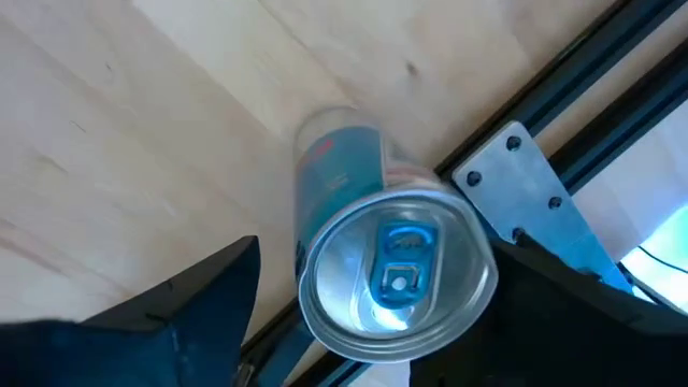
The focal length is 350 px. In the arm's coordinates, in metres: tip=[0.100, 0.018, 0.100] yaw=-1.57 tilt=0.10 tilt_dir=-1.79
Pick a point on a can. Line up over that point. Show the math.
Can: at (395, 267)
Where the gripper would land: (377, 253)
Error right in the image ≈ 0.000 m
Error up in the image ≈ 0.008 m (as if seen from straight overhead; perspective puts the point's pixel below the landing spot)
Image right, in the arm's axes = (cos(yaw), sin(yaw)) = (cos(-1.57), sin(-1.57)) = (0.001, -1.000)
Image up, in the arm's axes = (-sin(yaw), cos(yaw)) = (1.000, 0.001)
Move = error right · image right + error up · image up = 0.000 · (0.001, -1.000) + 0.008 · (1.000, 0.001) = (0.008, 0.000) m
Target = tip + move = (0.100, 0.018) + (0.008, 0.000) = (0.108, 0.018) m
Distance to move = √(0.008² + 0.000²) = 0.008 m
Lined up before moving (within 0.02 m)? 0.008 < 0.02, so yes
